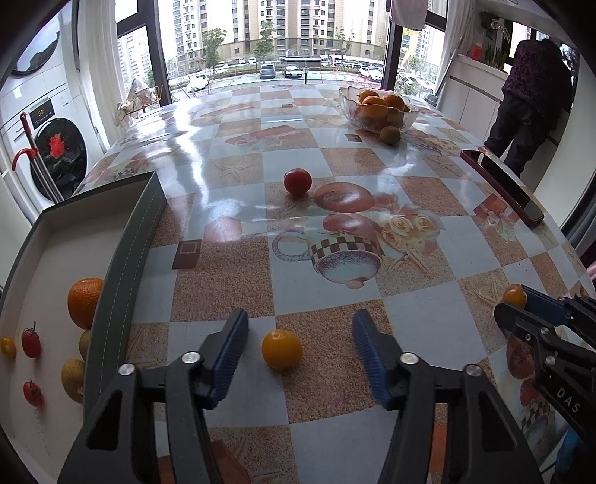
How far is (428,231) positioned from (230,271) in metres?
0.16

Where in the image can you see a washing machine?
(48, 149)

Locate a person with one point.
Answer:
[529, 104]

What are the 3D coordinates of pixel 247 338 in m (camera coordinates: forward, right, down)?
(0.116, -0.029, 0.045)

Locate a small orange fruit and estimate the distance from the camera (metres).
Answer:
[281, 349], 0.100 metres

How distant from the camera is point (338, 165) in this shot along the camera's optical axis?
0.739 ft

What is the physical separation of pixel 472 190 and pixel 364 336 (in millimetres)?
248

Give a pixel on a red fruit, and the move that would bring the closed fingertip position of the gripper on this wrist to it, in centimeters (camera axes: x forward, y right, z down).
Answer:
(297, 181), offset (4.9, -0.2, -9.4)

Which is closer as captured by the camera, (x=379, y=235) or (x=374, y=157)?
(x=379, y=235)

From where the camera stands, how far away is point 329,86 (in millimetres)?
479

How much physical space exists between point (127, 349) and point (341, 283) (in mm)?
146

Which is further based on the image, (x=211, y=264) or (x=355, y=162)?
(x=355, y=162)

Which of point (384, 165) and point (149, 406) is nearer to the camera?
point (149, 406)

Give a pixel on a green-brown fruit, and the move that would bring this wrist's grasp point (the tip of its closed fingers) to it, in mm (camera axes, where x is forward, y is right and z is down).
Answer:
(390, 135), offset (125, 118, -191)

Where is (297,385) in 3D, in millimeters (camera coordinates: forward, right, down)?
(104, -2, 67)

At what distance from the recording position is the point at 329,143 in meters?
0.26

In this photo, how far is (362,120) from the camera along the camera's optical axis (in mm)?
275

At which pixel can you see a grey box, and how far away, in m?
(123, 260), 0.115 m

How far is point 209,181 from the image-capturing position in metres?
0.21

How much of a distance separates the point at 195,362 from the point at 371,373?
0.07m

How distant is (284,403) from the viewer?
0.320ft

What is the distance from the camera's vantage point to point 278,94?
415 millimetres

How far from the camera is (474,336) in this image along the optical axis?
0.376 feet
